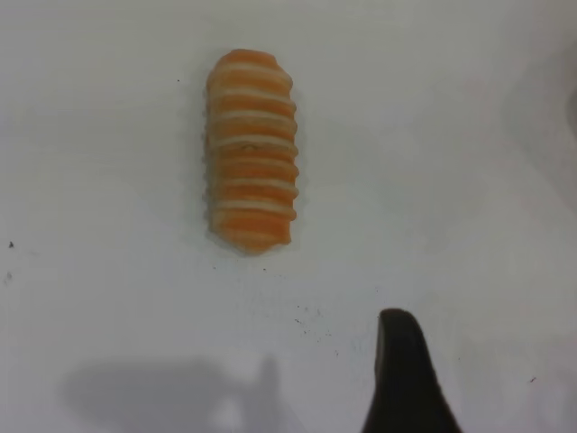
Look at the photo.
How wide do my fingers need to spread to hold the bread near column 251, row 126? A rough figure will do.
6 centimetres
